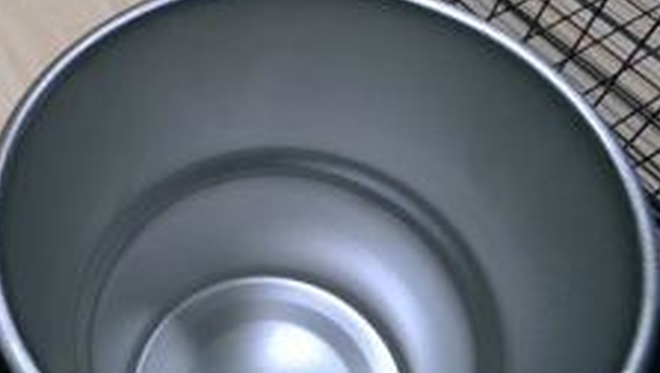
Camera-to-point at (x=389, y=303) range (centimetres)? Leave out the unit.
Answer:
11.9
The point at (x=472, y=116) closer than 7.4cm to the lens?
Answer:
no
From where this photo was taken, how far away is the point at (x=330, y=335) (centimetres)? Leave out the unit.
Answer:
12.4
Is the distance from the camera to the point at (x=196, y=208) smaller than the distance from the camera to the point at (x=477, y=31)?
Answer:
no
